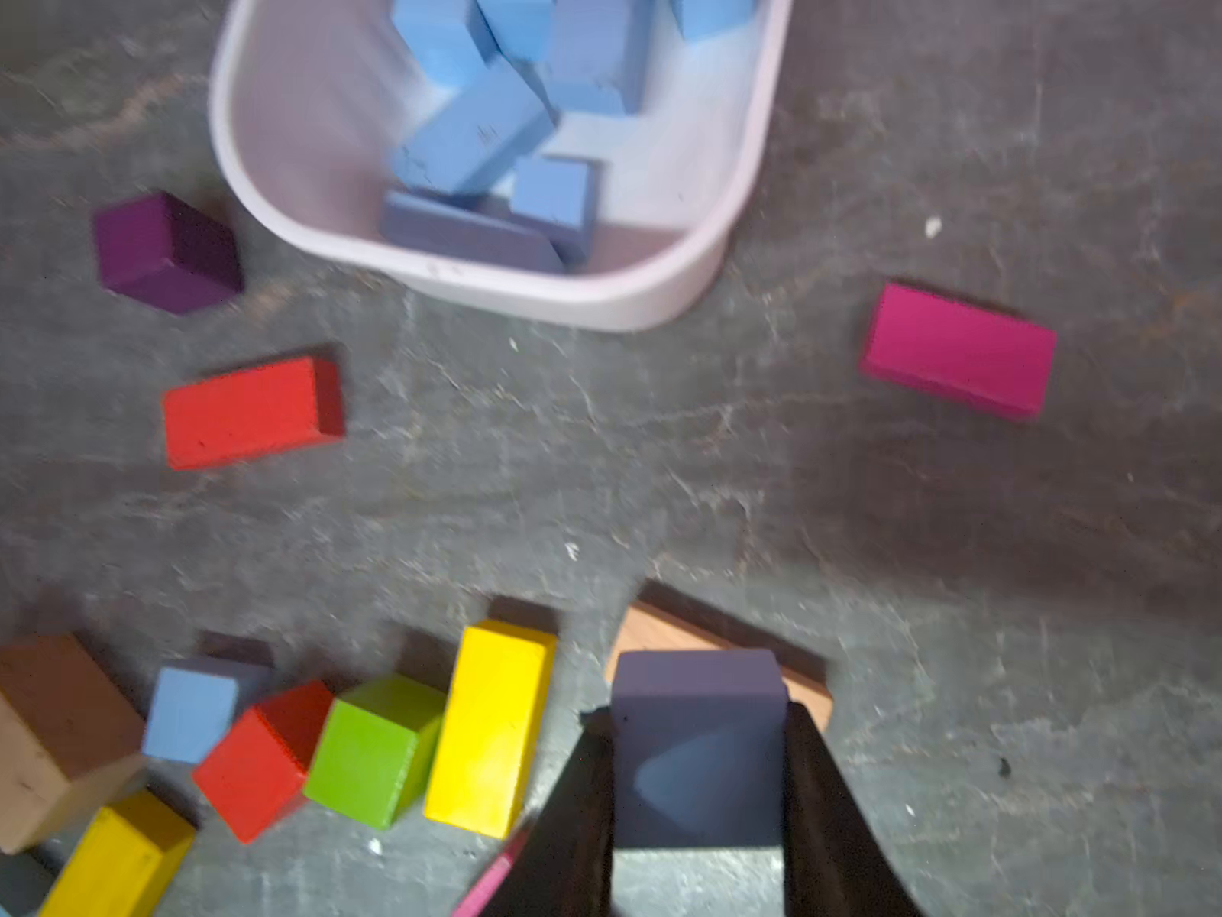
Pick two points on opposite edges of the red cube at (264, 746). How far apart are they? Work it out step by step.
Actual span ≈ 2.9 cm
Edge pixels: (237, 722), (304, 782)
Apparent span = √((304 - 237)² + (782 - 722)²) = 90 px
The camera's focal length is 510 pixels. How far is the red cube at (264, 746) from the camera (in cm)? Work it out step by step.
Distance from the camera = focal length × actual span / apparent span = 510 × 2.9 / 90 = 16.4 cm
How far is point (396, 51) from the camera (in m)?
0.20
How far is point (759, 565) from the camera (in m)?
0.19
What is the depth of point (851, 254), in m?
0.20
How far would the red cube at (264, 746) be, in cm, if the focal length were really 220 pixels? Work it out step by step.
Distance from the camera = focal length × actual span / apparent span = 220 × 2.9 / 90 = 7.1 cm
